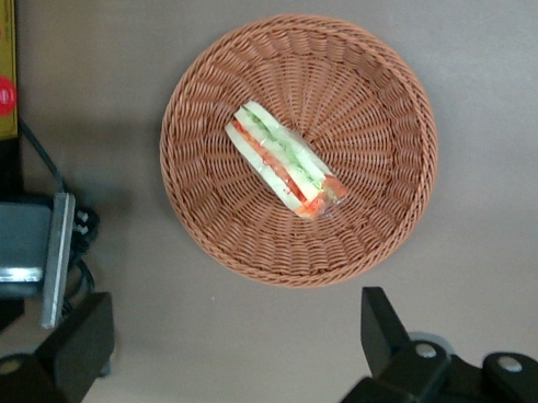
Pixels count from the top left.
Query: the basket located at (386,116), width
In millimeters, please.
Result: ~291 millimeters
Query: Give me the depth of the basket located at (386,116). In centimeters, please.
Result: ~48.2 centimeters
